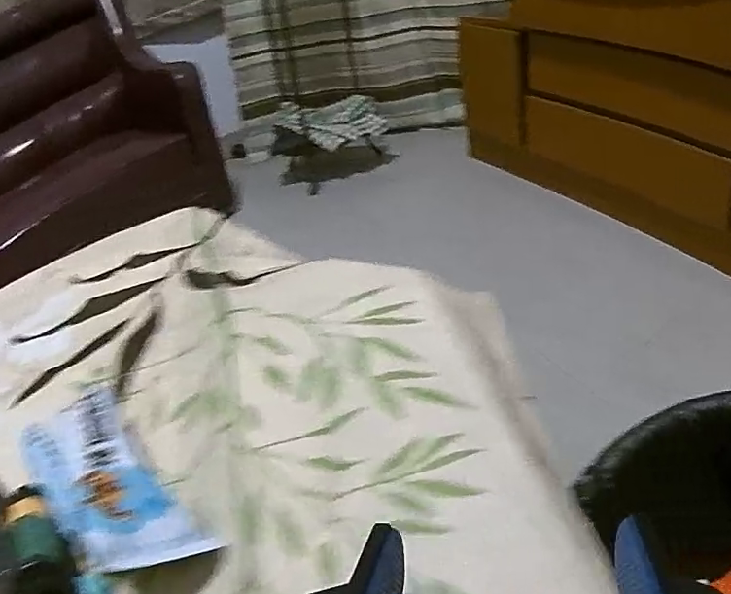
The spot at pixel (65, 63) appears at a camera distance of 1892 mm.
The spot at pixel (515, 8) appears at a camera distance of 1420 mm.
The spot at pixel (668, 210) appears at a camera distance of 1285 mm.
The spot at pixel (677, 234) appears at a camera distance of 1294 mm.
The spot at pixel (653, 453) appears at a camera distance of 316 mm.
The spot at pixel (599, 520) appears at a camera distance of 289 mm.
